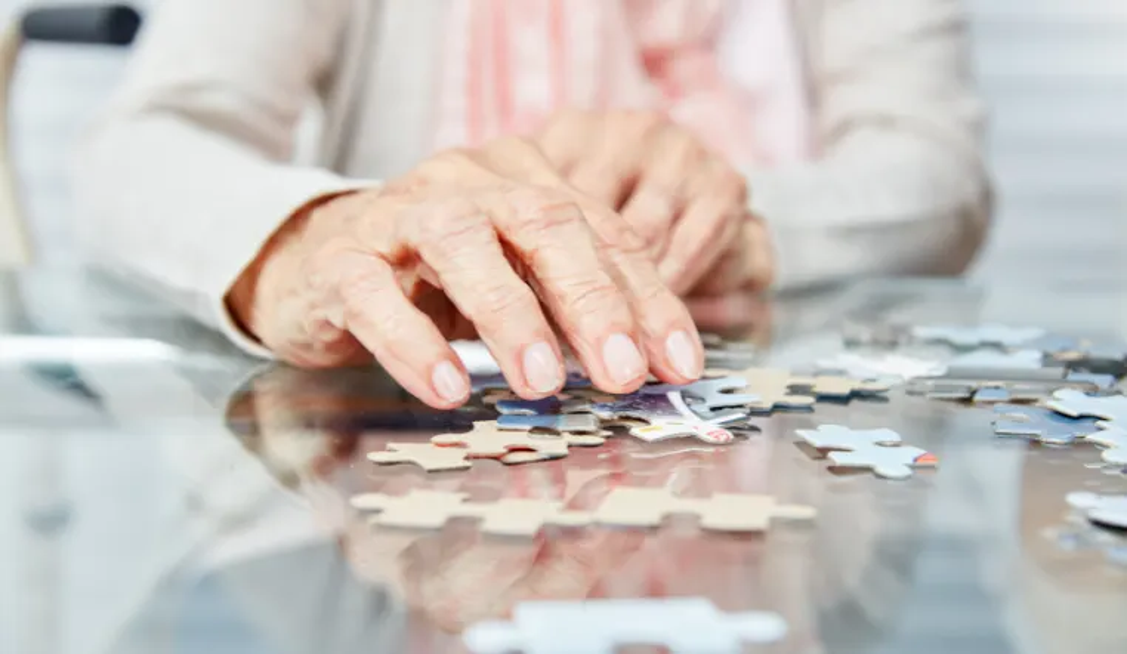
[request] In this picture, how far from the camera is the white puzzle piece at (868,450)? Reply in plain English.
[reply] It's 34.4 cm away.
